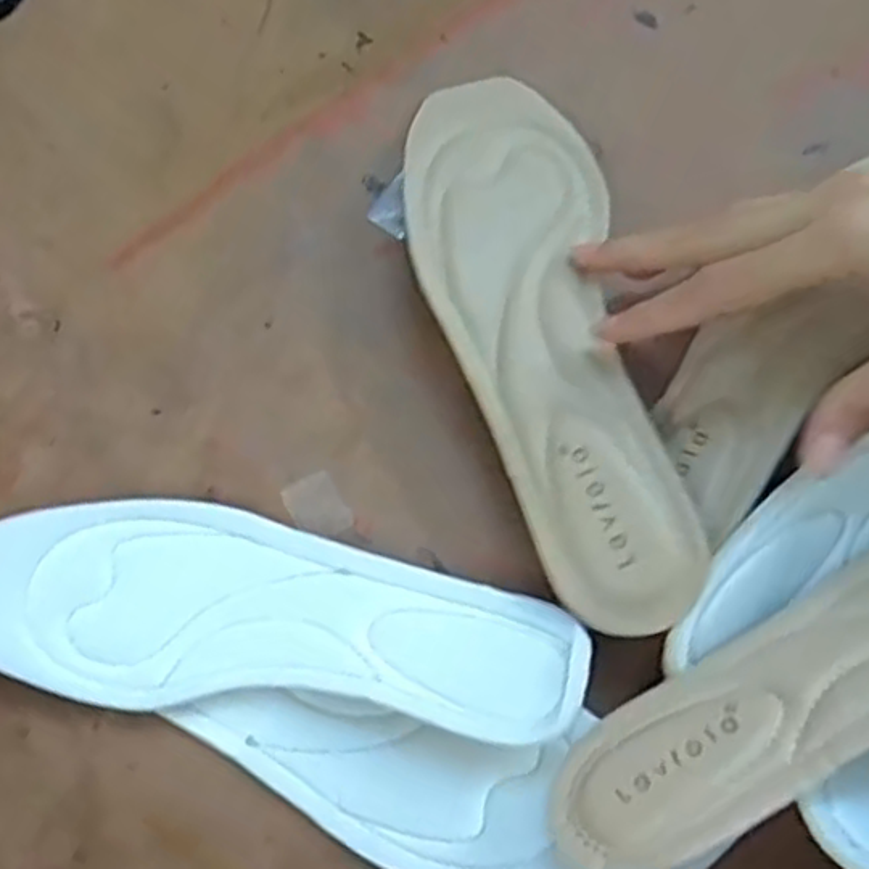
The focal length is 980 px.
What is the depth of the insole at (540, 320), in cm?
37.6
